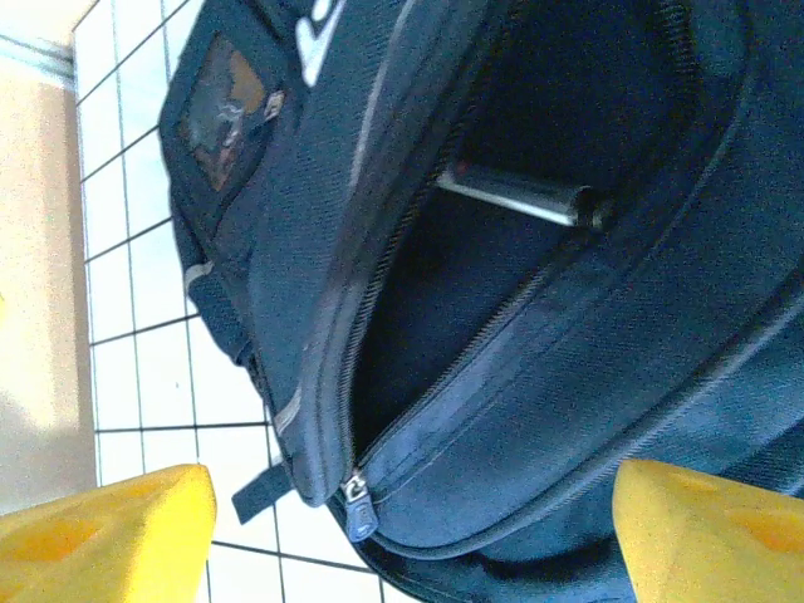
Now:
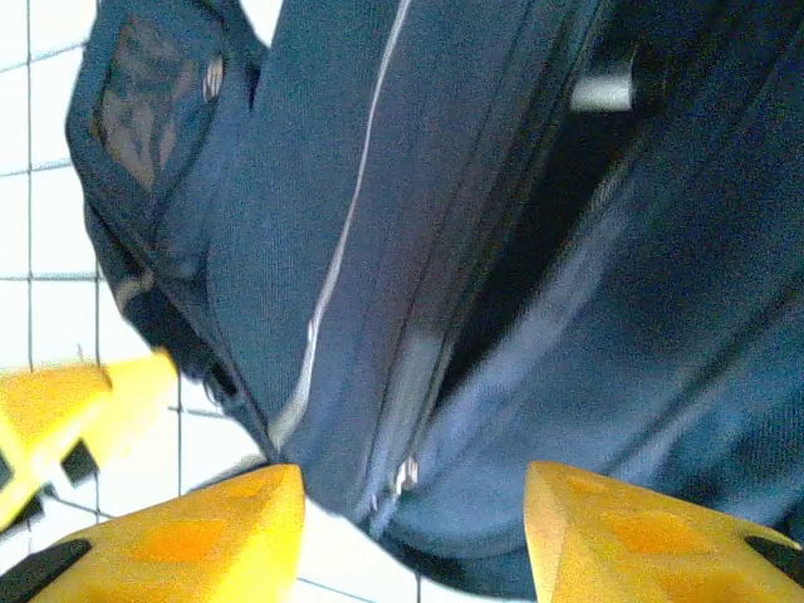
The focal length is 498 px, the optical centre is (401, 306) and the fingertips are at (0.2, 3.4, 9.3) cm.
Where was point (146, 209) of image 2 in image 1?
[212, 206]
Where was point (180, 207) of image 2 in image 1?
[237, 210]
